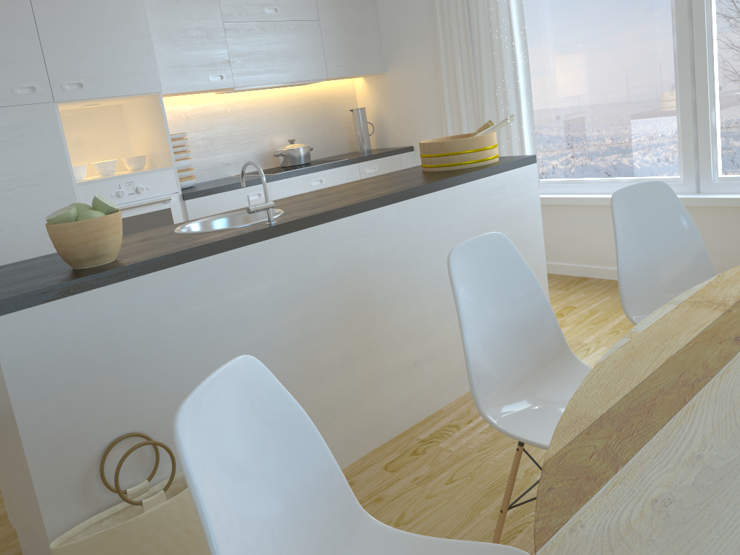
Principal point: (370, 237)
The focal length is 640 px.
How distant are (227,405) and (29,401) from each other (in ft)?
2.92

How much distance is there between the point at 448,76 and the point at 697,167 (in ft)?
5.85

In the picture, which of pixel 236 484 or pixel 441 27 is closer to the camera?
pixel 236 484

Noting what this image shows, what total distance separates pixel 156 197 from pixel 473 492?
2499mm

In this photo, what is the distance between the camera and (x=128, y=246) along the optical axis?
2.12 meters

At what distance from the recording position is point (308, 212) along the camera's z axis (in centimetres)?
228

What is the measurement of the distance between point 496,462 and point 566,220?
2337 millimetres

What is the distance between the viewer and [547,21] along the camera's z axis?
4.11 meters

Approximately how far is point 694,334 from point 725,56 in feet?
8.79

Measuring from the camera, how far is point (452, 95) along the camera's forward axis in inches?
181

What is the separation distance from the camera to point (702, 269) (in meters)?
2.23

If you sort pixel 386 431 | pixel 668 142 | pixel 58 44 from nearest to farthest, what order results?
pixel 386 431 → pixel 58 44 → pixel 668 142

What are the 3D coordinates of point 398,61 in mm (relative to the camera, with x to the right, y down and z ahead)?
(223, -1371, 5002)

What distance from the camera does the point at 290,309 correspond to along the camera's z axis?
2168mm

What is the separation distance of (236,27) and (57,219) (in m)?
2.78

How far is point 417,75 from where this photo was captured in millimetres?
4892

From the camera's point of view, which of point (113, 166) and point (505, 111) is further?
point (505, 111)

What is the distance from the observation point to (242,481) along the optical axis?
1014 millimetres

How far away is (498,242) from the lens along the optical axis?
5.85 feet

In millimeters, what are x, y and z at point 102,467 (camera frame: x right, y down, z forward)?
(-732, 631, 1753)

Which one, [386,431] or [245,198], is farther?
[245,198]

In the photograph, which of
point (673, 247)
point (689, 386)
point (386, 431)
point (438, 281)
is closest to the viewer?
point (689, 386)

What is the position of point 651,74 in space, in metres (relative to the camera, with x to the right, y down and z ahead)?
(1.63, -0.94, 3.71)
